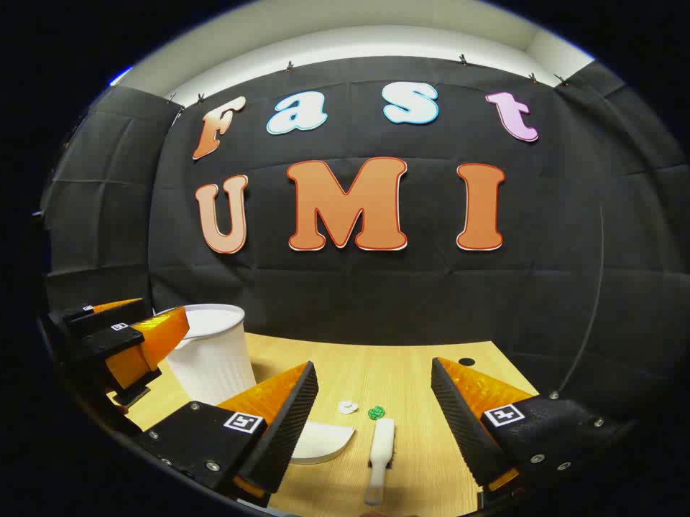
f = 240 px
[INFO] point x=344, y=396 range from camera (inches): 19
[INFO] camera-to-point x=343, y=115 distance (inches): 24
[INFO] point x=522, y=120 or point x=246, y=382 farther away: point x=522, y=120
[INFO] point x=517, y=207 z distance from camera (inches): 21
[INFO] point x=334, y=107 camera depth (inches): 24
